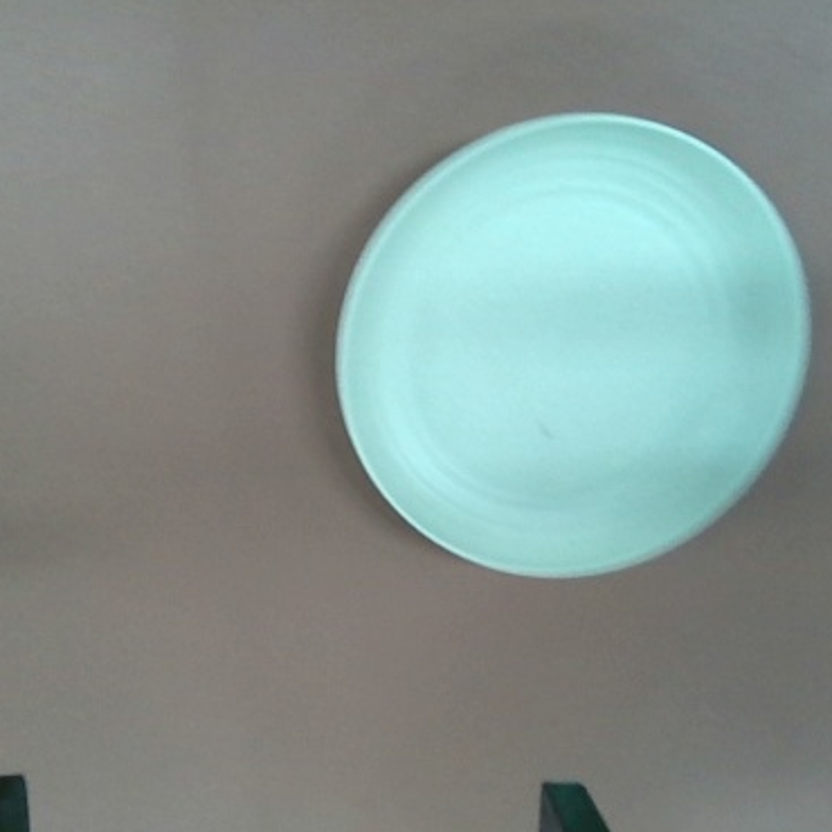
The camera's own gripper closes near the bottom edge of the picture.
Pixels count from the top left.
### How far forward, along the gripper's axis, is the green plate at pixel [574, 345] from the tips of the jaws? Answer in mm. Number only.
285

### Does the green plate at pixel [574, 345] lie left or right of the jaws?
right

